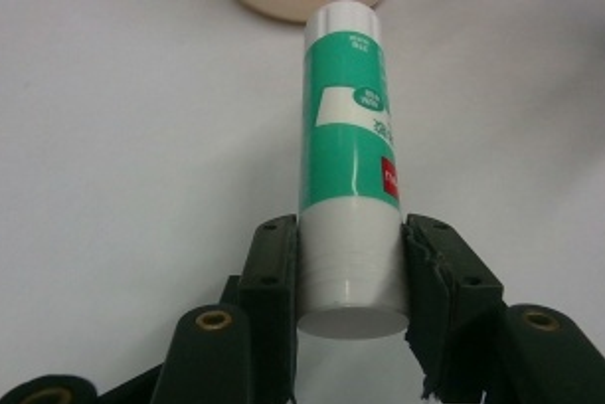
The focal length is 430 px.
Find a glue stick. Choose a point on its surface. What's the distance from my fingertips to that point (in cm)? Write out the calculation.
Where the fingertips would meet: at (346, 266), depth ≈ 11.4 cm
Glue stick: at (352, 274), depth ≈ 7.8 cm
Ahead = object depth - fingertip depth = 7.8 - 11.4 = -3.6 cm
Right of the fingertips ≈ -0.2 cm
Down from the fingertips ≈ -0.1 cm
Straight-line distance = √(ahead² + right² + down²) = √((-3.6)² + (-0.2)² + (-0.1)²) = 3.6 cm
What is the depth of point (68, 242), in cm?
16.4
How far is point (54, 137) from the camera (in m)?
0.186
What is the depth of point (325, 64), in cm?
10.1
